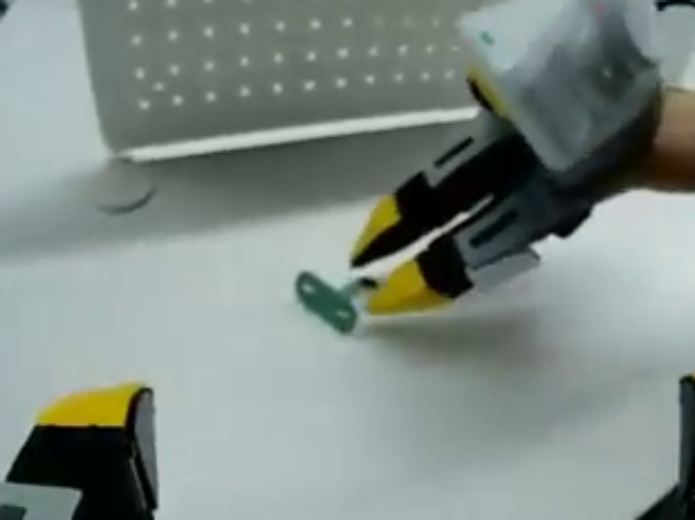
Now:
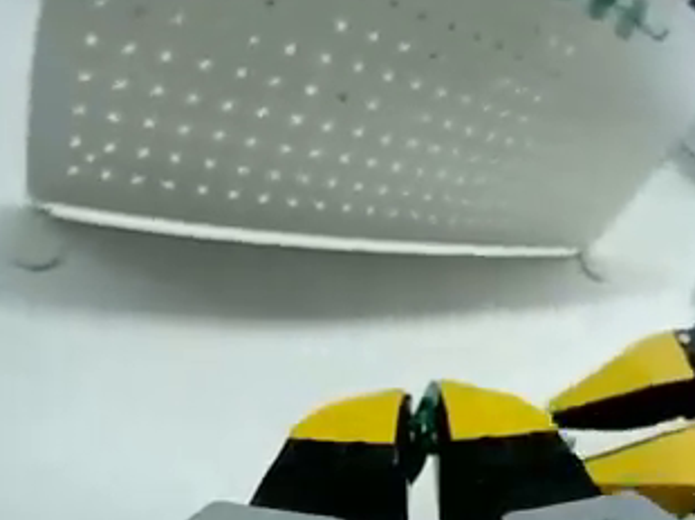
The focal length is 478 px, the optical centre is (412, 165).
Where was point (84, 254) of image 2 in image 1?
[173, 184]
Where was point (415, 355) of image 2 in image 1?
hidden
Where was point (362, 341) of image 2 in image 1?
hidden
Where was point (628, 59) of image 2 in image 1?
out of view
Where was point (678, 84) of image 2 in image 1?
out of view
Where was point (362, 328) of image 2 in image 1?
hidden
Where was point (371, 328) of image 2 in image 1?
hidden
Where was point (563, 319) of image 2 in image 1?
hidden
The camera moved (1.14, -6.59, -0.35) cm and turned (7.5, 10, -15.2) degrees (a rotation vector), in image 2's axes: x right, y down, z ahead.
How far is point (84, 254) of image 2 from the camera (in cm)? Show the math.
Same point in image 1: (173, 184)
Lens distortion: too large to triangulate
Estimated depth ~ 28.6 cm
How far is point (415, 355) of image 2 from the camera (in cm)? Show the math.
Same point in image 1: hidden, so can't triangulate
Estimated depth ~ 38.1 cm
